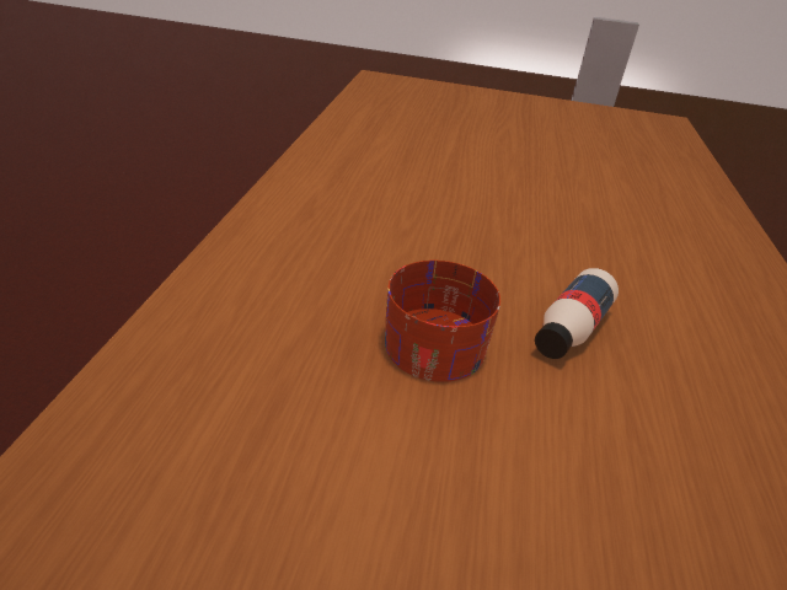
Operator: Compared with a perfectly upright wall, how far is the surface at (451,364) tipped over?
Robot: 3°.
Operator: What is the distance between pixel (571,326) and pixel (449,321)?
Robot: 109 mm.
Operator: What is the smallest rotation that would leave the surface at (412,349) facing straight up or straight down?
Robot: 88°.
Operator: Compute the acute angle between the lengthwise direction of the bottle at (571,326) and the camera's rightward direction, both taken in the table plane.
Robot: 54°.
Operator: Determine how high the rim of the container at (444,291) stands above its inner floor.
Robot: 54 mm.
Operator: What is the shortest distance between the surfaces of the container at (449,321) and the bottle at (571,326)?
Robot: 40 mm.
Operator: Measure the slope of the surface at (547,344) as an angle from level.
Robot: 90°.
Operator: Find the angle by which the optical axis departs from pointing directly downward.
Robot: 54°.
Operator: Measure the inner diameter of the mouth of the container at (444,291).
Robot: 93 mm.
